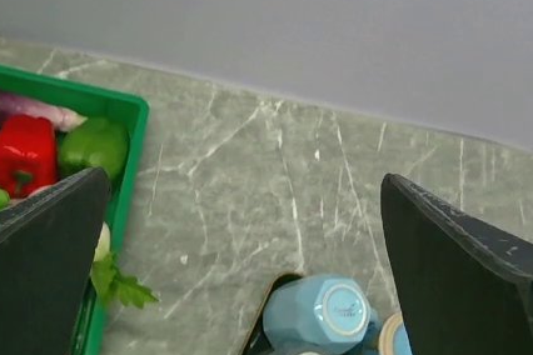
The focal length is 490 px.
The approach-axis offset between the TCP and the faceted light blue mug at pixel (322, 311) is 7.4 cm.
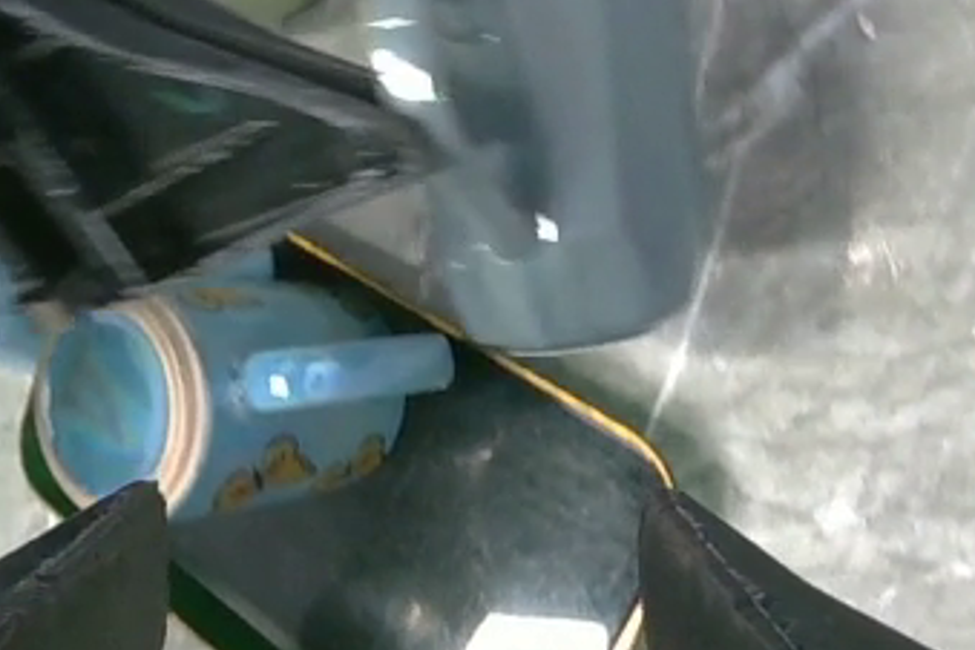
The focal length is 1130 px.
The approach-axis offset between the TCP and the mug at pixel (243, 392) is 14.5 cm.
